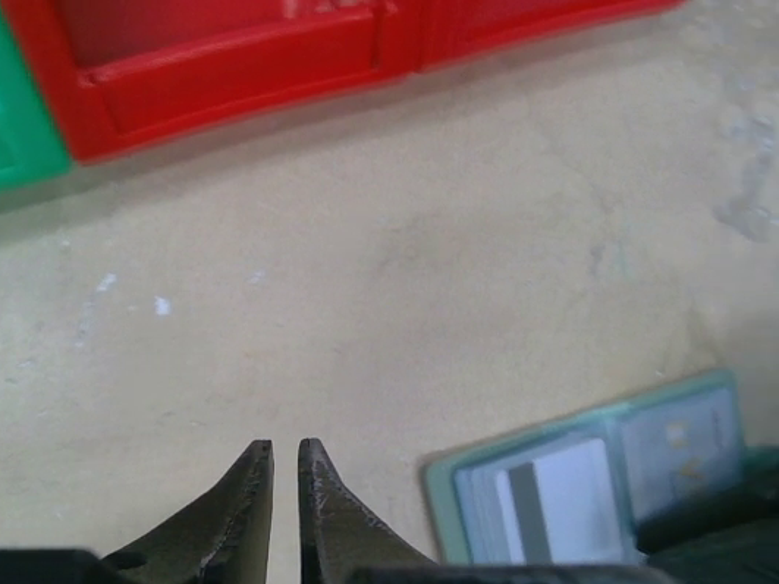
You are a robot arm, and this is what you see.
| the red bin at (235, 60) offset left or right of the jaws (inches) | left 0.6 |
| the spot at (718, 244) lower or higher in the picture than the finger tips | higher |
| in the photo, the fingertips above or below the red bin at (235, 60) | below |
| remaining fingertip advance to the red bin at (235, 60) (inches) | 4.0 |
